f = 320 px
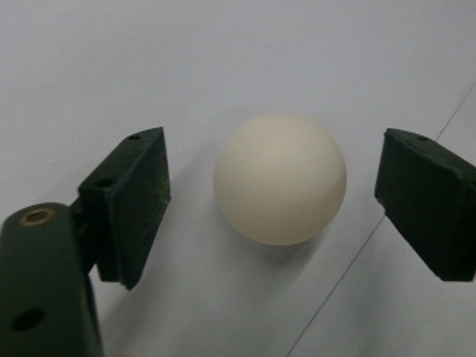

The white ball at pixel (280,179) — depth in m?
0.082
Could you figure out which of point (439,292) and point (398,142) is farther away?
point (439,292)
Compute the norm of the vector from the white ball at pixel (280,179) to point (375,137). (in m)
0.069
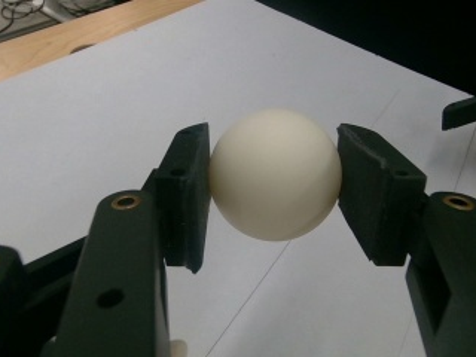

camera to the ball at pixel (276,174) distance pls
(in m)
0.099
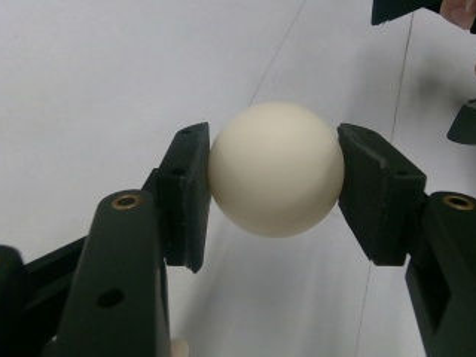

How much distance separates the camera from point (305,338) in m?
0.136
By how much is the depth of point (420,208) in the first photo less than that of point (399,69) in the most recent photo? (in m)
0.168
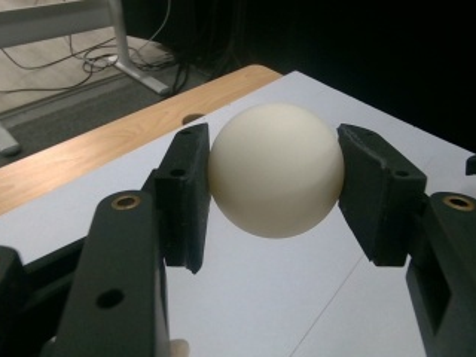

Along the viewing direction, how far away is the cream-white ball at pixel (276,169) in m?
0.096
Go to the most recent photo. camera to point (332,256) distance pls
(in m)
0.334
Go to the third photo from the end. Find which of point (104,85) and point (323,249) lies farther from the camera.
point (104,85)
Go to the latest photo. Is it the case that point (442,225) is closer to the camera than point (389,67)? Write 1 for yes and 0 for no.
1
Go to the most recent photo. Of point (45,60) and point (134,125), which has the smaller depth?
point (134,125)
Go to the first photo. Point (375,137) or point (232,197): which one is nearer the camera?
point (232,197)
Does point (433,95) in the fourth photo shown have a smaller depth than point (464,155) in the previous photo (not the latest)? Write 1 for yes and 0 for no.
0
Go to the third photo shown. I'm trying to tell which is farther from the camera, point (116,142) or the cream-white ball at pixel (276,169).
point (116,142)
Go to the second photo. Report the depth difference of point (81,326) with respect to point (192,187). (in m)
-0.034
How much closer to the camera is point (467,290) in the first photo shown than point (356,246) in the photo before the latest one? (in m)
0.052
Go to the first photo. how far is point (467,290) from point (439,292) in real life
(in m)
0.011
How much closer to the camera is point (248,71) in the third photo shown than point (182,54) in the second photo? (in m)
0.167
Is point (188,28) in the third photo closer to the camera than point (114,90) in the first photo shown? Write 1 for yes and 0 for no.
0
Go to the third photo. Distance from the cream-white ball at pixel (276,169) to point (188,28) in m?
0.185
